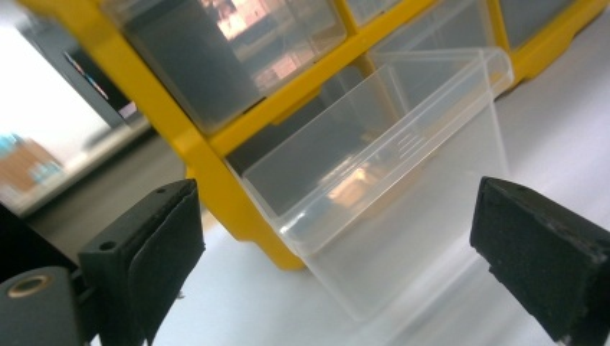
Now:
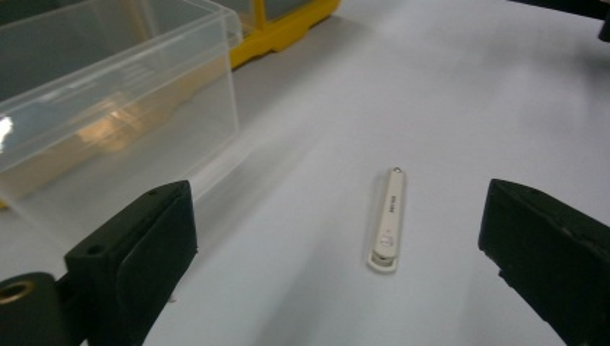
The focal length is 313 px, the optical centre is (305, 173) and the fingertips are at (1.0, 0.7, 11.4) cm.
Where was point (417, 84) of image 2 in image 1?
out of view
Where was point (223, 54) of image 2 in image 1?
[492, 100]
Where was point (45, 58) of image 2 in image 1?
[316, 147]
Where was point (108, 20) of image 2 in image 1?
[360, 103]
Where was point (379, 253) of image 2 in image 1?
out of view
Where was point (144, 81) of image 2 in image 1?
[417, 149]
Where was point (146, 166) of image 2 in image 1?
[407, 231]
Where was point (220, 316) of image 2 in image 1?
out of view
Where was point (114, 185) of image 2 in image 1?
[380, 251]
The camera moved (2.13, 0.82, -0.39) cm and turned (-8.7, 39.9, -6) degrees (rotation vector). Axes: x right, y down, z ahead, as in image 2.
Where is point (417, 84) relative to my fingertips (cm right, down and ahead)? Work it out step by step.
Match in image 1: out of view, so can't triangulate
Estimated depth ~ 29.8 cm
Right of the camera = (x - centre x) * depth / focal length = (417 - 305) * 29.8 / 313 = 10.7 cm
Down from the camera = (y - centre y) * depth / focal length = (84 - 173) * 29.8 / 313 = -8.5 cm
From the fingertips = (right, down, depth) - fingertips = (10.7, -8.5, 29.8) - (1.0, 0.7, 11.4) = (9.7, -9.2, 18.4) cm
If I closed now, would that point be between the fingertips? no
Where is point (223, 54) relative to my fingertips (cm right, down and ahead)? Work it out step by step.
Match in image 1: (492, 100)
Lens distortion: small
Corrected for the turn = (492, 100) rotated by (8.7, -39.9, 6) degrees = (266, 68)
Disparity in x = 266 - 223 = 43 px
Pixels from centre = 266 - 305 = -39 px
Depth = (focal length * move right - pixels from centre * move ahead) / disparity = (313 * 2.13 - (-39) * (-0.39)) / 43 = (666.69 - 15.21) / 43 = 651.48 / 43 = 15.2 cm
Right of the camera = (x - centre x) * depth / focal length = (223 - 305) * 15.2 / 313 = -4.0 cm
Down from the camera = (y - centre y) * depth / focal length = (54 - 173) * 15.2 / 313 = -5.8 cm
From the fingertips = (right, down, depth) - fingertips = (-4.0, -5.8, 15.2) - (1.0, 0.7, 11.4) = (-5.0, -6.5, 3.8) cm
If I closed now, would that point be between the fingertips? no
